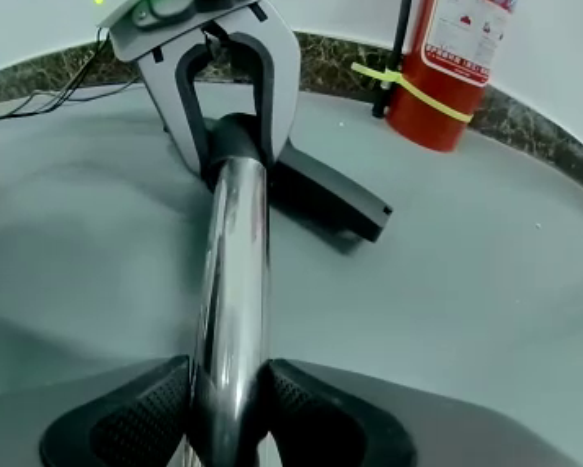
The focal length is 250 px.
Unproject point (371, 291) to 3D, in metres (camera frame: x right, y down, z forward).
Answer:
(0.066, 0.047, 0.202)

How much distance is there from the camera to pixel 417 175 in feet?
1.049

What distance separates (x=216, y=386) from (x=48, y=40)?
0.695 metres

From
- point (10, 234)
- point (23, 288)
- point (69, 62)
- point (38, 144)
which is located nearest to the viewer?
point (23, 288)

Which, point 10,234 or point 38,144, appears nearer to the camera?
point 10,234

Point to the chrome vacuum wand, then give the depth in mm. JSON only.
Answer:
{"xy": [235, 276], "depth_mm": 112}

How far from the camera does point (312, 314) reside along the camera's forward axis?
18.0 cm

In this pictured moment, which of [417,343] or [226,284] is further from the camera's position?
[417,343]

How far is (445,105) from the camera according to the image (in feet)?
1.056

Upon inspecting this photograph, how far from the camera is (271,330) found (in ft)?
0.546

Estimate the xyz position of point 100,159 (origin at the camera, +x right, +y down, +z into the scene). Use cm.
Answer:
(-23.0, -9.5, 23.7)

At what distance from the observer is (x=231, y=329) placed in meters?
0.101

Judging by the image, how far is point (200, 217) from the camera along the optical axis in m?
0.212

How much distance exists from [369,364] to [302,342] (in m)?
0.051

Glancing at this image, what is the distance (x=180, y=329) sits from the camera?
0.498 ft

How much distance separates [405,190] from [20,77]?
82.1cm

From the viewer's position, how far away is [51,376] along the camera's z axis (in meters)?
0.104

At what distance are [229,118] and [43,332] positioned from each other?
0.226 m
